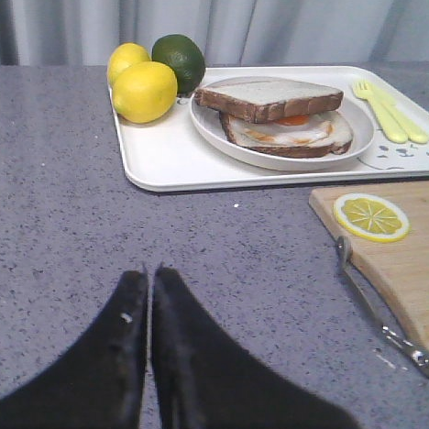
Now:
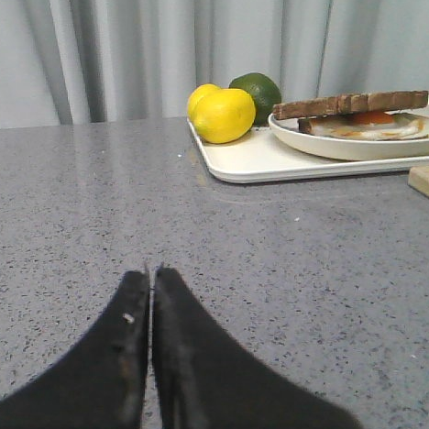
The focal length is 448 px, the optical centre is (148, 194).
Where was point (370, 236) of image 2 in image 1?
[265, 281]
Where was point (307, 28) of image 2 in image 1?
out of view
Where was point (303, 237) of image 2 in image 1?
[206, 280]
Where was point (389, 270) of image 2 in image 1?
[274, 331]
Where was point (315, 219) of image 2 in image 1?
[220, 253]
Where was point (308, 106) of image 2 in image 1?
[228, 104]
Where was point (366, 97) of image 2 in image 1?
[283, 105]
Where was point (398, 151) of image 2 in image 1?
[304, 166]
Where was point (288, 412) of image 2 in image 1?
on the gripper
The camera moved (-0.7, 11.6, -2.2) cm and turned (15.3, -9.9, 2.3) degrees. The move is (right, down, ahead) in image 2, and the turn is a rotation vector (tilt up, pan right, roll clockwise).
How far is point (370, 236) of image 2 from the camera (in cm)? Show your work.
Same point in image 1: (265, 281)
Lens distortion: small
Without the rotation = (265, 281) rotated by (-15.3, 9.9, -2.3) degrees = (376, 419)
Parallax in y = 419 − 236 = 183 px
Pixels from centre = 419 − 194 = 225 px
Depth = (focal length × move down − pixels from centre × move ahead) ÷ parallax = (448 × 11.6 − 225 × (-2.2)) ÷ 183 = (5196.8 − (-495)) ÷ 183 = 5691.8 ÷ 183 = 31.1 cm
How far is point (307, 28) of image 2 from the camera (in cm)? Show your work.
Same point in image 1: out of view, so can't triangulate
Depth ≈ 67.2 cm
